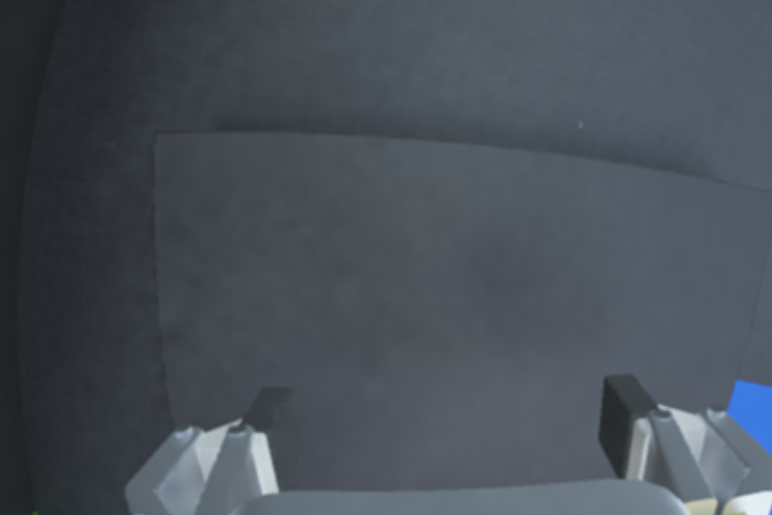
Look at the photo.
**gripper pushed 0.06 m where it points... still short of the spot at (746, 176)? Return JSON.**
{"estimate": true}

**What distance along the pointing axis separates the jaws from the spot at (524, 203) in m? Return JSON.**
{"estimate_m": 0.047}

**Which horizontal and vertical shift centers the end effector on the spot at (295, 107) in m? Return JSON. Use signs: + is right and up.**
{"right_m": -0.064, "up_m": 0.093}

